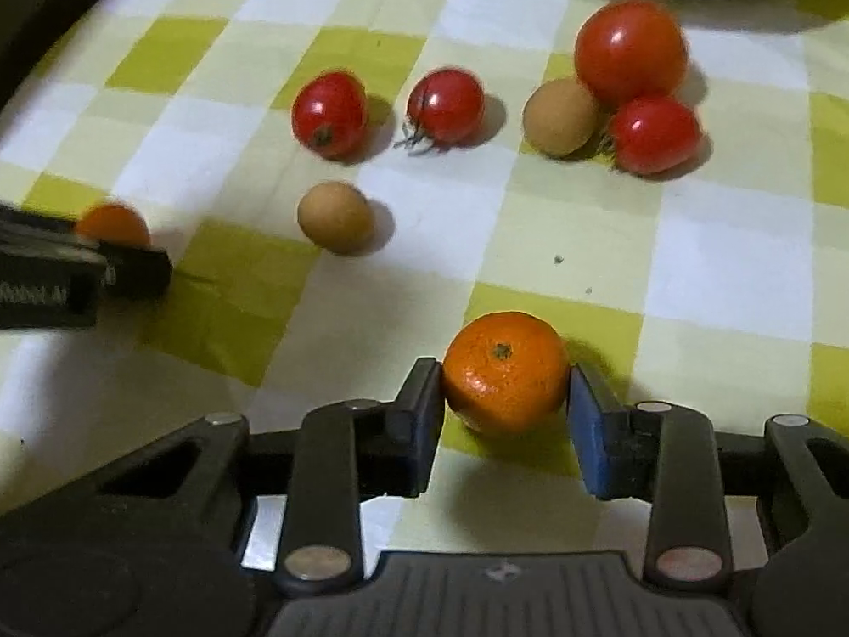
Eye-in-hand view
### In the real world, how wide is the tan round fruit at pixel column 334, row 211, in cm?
Roughly 2.8 cm.

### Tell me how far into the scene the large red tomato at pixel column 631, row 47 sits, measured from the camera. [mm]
I'd estimate 220 mm.

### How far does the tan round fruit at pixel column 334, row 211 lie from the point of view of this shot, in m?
I'd estimate 0.210 m.

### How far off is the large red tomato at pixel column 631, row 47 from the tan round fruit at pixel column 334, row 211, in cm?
~12.0 cm

